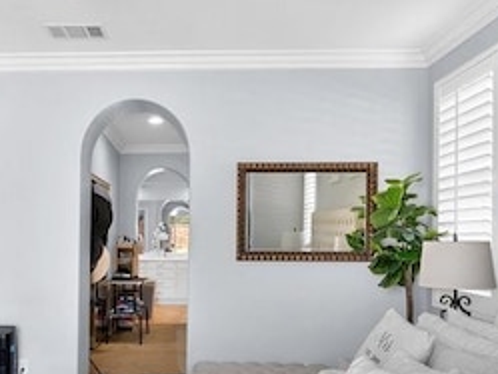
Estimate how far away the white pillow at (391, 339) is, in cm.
222.1
